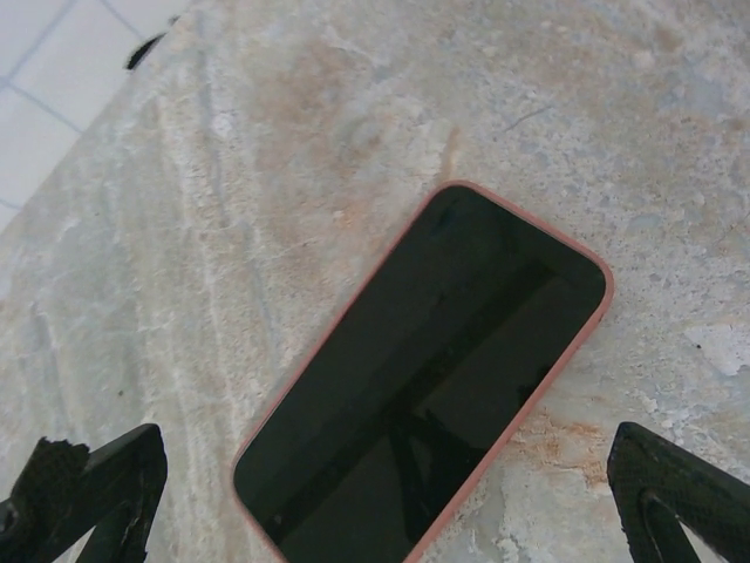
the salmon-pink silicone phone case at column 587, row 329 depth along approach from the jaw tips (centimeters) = 5
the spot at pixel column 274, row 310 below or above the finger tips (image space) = above
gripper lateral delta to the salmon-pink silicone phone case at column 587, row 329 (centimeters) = 6 right
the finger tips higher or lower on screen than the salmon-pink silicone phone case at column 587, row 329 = lower
